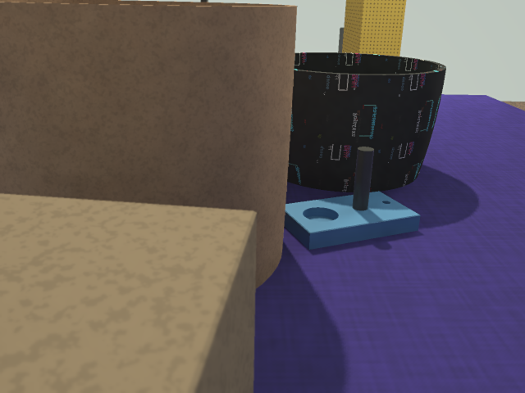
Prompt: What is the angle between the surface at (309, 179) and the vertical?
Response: Approx. 11 degrees

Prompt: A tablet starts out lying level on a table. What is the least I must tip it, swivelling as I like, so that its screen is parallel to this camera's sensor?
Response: Approx. 69 degrees

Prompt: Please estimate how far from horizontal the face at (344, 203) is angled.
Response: Approx. 0 degrees

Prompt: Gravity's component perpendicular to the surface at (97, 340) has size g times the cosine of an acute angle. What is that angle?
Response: Approx. 0 degrees

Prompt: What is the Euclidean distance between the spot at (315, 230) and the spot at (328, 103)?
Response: Approx. 0.11 metres

